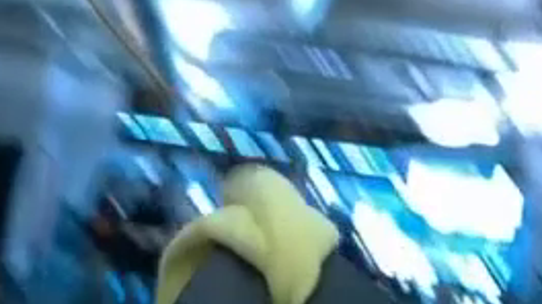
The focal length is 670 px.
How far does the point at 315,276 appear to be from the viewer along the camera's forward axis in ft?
0.28

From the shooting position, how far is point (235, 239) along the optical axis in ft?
0.30

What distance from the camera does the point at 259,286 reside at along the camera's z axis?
0.273ft

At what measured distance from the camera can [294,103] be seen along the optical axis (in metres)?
4.52

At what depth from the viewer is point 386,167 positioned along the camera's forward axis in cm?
445.3

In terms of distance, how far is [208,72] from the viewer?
4526mm

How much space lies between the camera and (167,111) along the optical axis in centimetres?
438.4
